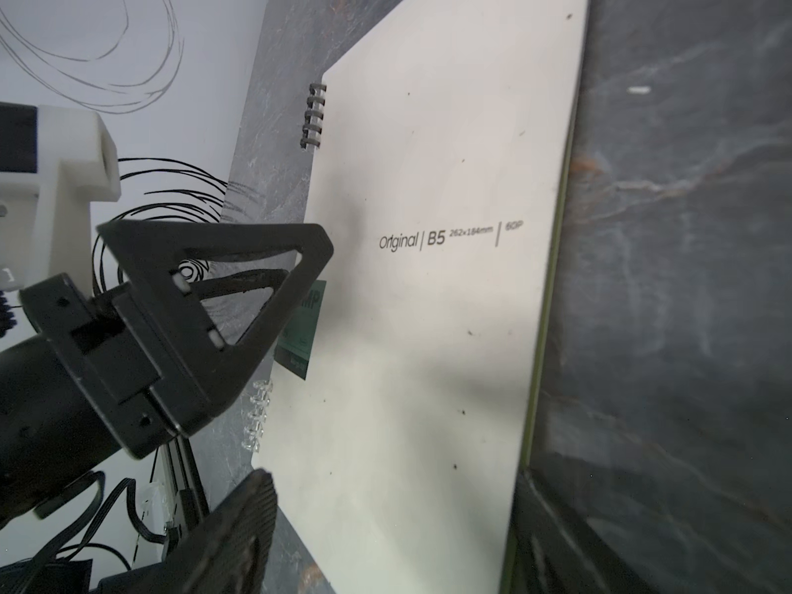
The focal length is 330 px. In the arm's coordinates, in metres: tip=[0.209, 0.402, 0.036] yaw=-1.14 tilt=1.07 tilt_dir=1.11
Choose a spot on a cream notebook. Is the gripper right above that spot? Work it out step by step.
Cream notebook: pixel (389, 452)
Where the gripper would land: (455, 474)
Error right in the image ≈ -0.031 m
Error up in the image ≈ 0.003 m
Image right, in the arm's axes = (cos(yaw), sin(yaw)) = (cos(-1.14), sin(-1.14)) = (0.418, -0.909)
Image up, in the arm's axes = (-sin(yaw), cos(yaw)) = (0.909, 0.418)
Move = error right × image right + error up × image up = -0.031 × (0.418, -0.909) + 0.003 × (0.909, 0.418) = (-0.010, 0.029) m
Target = tip + move = (0.209, 0.402) + (-0.010, 0.029) = (0.199, 0.431) m
Length of the move = √((-0.010)² + 0.029²) = 0.031 m
Lined up (within 0.02 m)? 0.031 ≥ 0.02, so no
